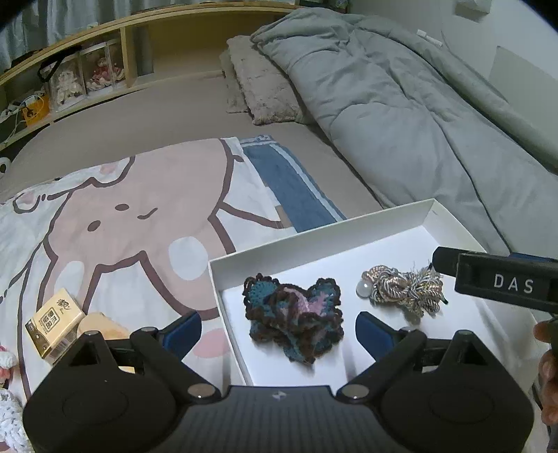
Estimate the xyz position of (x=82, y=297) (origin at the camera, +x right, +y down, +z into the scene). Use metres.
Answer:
(-0.228, 0.051, 0.235)

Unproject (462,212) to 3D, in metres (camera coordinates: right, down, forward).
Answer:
(0.253, -0.057, 0.288)

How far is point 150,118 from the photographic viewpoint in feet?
1.810

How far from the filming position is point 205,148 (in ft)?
1.364

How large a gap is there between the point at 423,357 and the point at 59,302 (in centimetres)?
31.7

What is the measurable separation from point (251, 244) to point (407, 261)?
0.196m

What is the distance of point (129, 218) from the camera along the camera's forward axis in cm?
31.9

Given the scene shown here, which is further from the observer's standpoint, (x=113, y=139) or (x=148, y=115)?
(x=148, y=115)

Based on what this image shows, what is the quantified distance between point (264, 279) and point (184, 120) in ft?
1.749

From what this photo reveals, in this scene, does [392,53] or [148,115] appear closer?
[392,53]

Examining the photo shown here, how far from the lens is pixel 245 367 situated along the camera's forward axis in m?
0.209

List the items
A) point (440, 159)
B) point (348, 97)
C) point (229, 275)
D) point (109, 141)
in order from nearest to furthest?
point (229, 275) < point (440, 159) < point (348, 97) < point (109, 141)

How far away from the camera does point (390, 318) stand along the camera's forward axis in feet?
0.811

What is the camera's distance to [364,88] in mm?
430

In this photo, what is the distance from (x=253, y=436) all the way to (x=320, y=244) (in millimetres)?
241

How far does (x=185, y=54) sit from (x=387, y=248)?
3.754 feet

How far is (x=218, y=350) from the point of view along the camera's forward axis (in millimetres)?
226

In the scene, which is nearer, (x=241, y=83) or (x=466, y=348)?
(x=466, y=348)

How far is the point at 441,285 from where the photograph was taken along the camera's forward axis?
0.240 metres

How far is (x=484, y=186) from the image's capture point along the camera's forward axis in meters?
0.272

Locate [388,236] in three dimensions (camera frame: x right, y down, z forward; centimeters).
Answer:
(14.7, -2.3, 32.5)

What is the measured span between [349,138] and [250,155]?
0.599ft

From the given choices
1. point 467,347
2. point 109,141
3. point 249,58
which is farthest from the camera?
point 249,58
